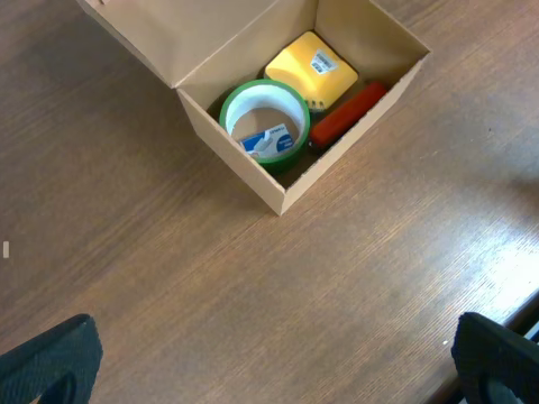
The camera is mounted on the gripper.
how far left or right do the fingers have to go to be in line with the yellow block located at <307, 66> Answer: Best guess: 1.1 inches right.
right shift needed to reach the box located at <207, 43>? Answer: No.
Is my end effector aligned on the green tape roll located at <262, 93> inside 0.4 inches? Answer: No.
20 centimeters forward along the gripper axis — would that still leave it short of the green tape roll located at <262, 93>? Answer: Yes.
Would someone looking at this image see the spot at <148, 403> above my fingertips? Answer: No.
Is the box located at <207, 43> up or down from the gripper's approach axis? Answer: Move the gripper up.
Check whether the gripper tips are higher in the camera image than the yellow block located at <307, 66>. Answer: No.
